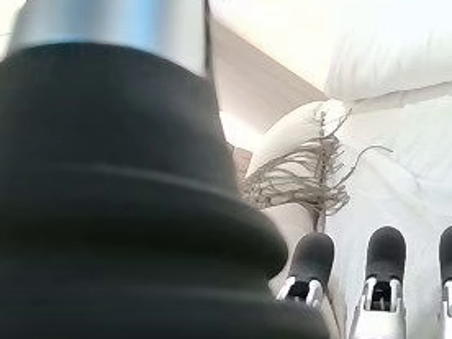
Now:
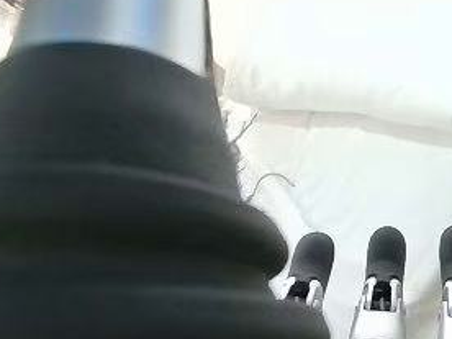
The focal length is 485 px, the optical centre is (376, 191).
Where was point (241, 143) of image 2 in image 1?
[340, 130]
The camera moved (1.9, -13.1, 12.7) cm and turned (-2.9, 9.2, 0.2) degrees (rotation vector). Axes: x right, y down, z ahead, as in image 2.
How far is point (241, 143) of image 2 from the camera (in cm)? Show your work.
Same point in image 1: (340, 130)
Lens distortion: small
Without the rotation = (340, 130) rotated by (2.9, -9.2, -0.2) degrees = (259, 103)
Parallax in y = 103 - 143 = -40 px
Pixels from centre = 103 - 191 = -88 px
Depth = (focal length * move down - pixels from centre * move ahead) / parallax = (485 * (-13.1) - (-88) * 12.7) / (-40) = (-6353.5 - (-1117.6)) / (-40) = -5235.9 / (-40) = 130.9 cm
